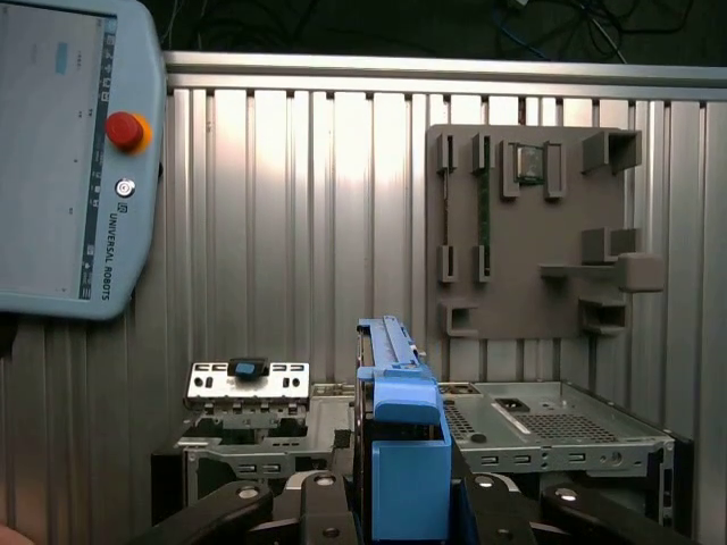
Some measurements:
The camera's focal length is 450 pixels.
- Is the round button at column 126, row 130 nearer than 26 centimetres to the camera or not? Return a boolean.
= false
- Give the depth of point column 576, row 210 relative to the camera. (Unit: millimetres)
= 456
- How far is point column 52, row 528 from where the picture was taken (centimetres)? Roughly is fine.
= 45
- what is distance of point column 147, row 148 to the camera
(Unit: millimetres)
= 403
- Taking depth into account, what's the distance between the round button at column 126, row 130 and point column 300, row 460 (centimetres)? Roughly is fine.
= 31
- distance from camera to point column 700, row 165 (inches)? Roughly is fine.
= 19
